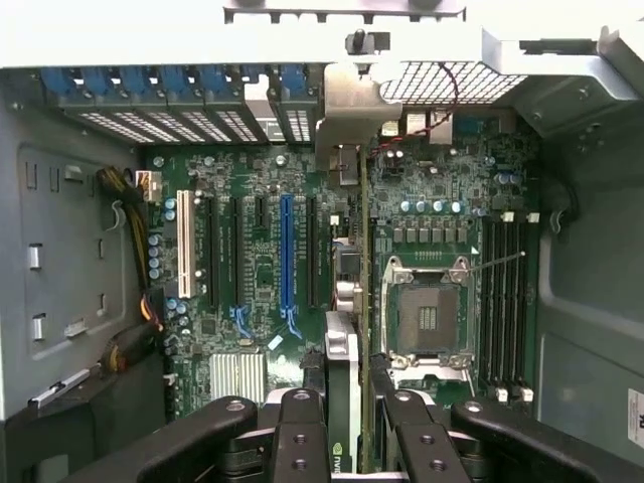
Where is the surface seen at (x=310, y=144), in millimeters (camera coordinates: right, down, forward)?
(-9, -84, 324)

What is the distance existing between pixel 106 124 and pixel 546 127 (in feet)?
0.942

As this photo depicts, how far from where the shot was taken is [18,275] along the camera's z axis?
19.7 cm

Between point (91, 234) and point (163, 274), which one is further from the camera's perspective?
point (163, 274)

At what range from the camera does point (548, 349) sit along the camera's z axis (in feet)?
1.029

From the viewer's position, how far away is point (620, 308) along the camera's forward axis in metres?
0.235

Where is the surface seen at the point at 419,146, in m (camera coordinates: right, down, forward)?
(0.079, -0.081, 0.320)

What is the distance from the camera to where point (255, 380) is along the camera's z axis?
1.072ft

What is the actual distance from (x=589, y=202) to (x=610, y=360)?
10.3 cm

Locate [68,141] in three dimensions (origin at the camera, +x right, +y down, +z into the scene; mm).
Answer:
(-152, -63, 236)

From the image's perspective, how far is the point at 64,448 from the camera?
0.211 m

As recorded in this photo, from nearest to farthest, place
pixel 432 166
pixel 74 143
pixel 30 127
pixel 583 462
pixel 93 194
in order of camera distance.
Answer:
pixel 583 462, pixel 30 127, pixel 74 143, pixel 93 194, pixel 432 166

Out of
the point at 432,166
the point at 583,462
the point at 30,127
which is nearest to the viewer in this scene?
the point at 583,462

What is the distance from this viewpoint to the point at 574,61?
0.187m

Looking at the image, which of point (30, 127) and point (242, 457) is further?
point (30, 127)

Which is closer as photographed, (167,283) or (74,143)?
(74,143)

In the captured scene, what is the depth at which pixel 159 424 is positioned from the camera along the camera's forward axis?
31.3 centimetres

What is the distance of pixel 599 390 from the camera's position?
10.06 inches

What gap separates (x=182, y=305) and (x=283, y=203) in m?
0.117

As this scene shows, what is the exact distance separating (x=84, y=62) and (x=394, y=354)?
0.283 metres

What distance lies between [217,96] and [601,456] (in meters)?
0.215

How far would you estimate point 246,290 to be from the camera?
32.7 cm
